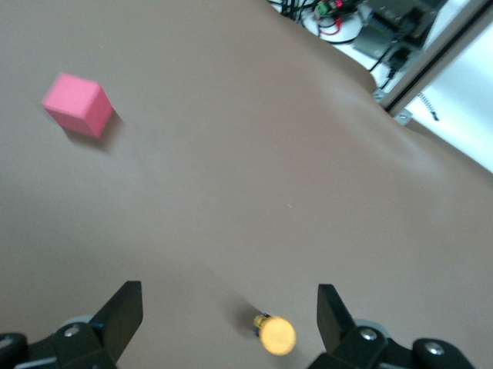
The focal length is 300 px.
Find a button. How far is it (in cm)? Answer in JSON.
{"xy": [276, 335], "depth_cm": 32.3}
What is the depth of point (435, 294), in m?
0.44
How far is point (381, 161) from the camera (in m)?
0.50
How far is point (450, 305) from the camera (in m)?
0.44
